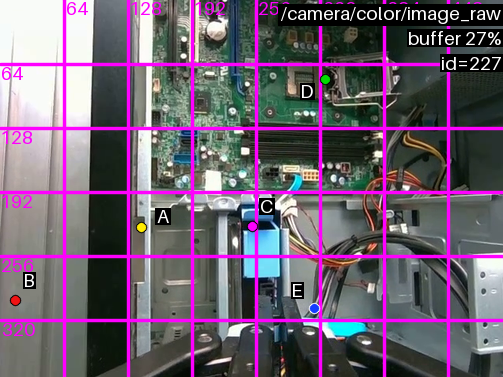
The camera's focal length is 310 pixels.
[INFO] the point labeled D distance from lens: 0.34m.
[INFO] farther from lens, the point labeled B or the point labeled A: The point labeled B.
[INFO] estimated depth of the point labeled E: 0.27m.
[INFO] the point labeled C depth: 0.18m.
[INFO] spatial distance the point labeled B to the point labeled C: 0.27m.
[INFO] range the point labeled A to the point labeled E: 0.18m.
